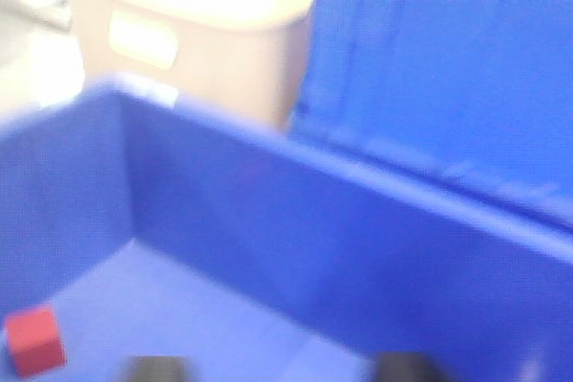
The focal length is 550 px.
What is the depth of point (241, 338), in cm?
49.3
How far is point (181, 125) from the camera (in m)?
0.464
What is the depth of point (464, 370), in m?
0.432
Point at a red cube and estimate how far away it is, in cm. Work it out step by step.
Position in the image: (31, 330)
Edge pixels: (26, 310), (41, 370)
Size in pixels = √((41 - 26)² + (370 - 310)²) = 62 px
Real size ≈ 5.0 cm
Distance from the camera = focal length × real size / size in pixels = 550 × 5.0 / 62 = 44.4 cm
